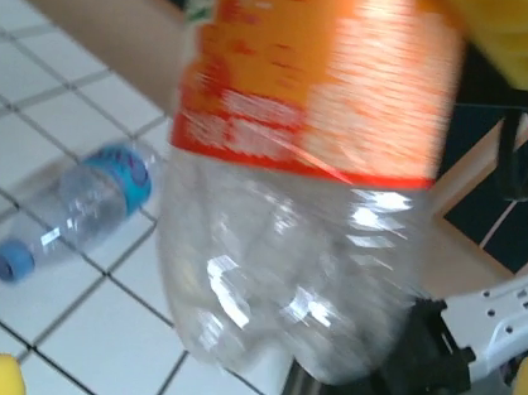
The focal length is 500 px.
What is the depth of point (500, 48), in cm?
10.1
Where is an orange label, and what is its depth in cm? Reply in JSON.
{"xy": [321, 59], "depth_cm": 8.2}
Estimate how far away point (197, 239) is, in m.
0.10
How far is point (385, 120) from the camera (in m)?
0.09
